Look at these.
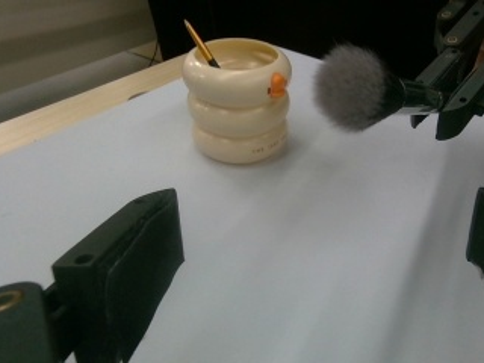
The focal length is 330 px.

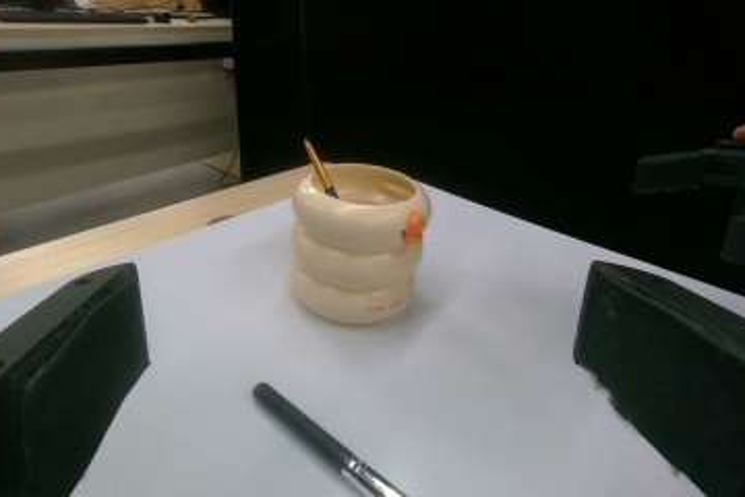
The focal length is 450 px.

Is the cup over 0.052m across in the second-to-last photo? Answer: yes
